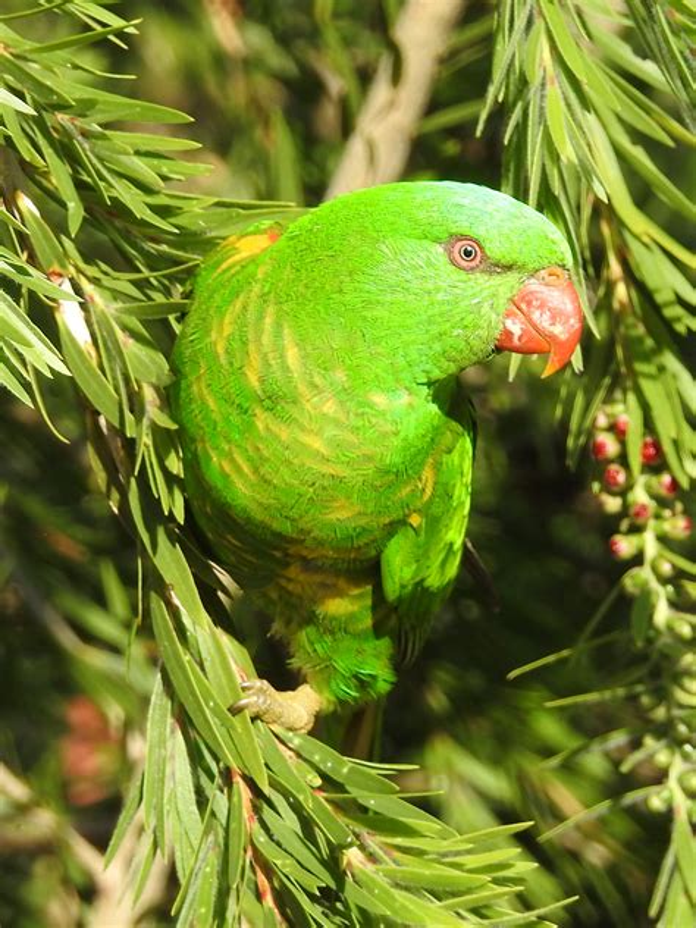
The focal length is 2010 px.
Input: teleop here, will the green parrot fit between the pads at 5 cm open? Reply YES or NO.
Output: NO
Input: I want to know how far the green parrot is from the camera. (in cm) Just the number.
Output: 56.2
